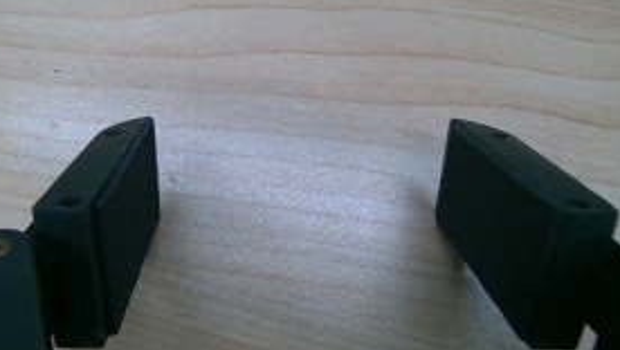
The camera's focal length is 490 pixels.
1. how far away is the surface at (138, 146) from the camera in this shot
~7.9 centimetres
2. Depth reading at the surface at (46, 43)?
~12.0 centimetres
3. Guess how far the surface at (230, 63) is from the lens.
~12.2 centimetres
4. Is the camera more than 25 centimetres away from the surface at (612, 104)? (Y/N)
N
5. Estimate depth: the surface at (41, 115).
~11.1 centimetres
